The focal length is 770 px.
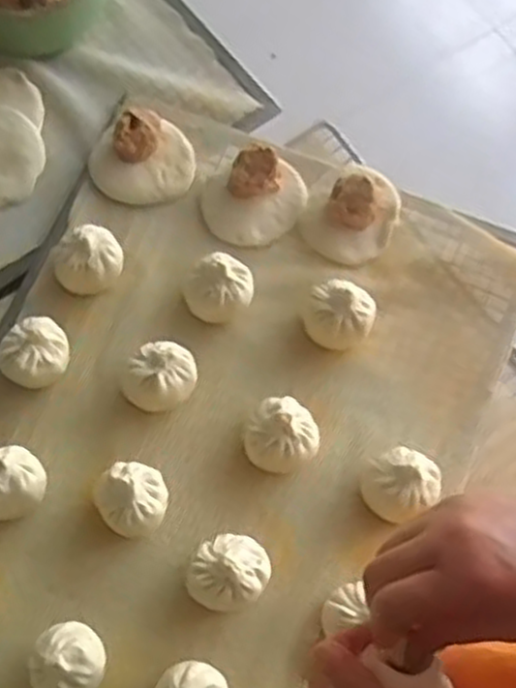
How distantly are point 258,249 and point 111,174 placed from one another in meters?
0.14

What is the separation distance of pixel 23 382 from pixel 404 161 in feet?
5.83

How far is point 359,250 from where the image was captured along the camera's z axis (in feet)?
2.26

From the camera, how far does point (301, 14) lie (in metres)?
2.15

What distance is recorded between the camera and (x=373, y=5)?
6.762ft

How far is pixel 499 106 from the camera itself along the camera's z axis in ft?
6.64

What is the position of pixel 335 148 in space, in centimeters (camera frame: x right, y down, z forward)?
(6.7, -17.1, 76.8)

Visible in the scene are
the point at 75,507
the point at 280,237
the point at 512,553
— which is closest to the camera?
the point at 512,553

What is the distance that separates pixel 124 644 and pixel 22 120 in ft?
1.56

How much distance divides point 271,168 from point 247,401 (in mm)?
201

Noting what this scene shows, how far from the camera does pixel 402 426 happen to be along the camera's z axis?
2.063 feet

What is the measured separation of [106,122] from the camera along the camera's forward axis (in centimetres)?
74.2

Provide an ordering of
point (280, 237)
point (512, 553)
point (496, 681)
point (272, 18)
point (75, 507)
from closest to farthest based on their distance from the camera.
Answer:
1. point (512, 553)
2. point (496, 681)
3. point (75, 507)
4. point (280, 237)
5. point (272, 18)

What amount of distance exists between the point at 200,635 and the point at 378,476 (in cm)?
17.9

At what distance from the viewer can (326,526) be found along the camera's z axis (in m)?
0.59

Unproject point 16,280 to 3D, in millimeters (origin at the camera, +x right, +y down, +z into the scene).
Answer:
(-211, -54, 684)

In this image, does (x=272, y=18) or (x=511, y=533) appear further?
(x=272, y=18)

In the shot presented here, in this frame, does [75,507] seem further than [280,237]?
No

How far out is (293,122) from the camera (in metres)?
2.22

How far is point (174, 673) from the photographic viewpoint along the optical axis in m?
0.51

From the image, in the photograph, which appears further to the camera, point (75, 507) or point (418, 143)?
point (418, 143)

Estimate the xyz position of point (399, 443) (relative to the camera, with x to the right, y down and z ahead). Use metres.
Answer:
(0.110, 0.080, 0.619)

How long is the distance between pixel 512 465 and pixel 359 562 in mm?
143
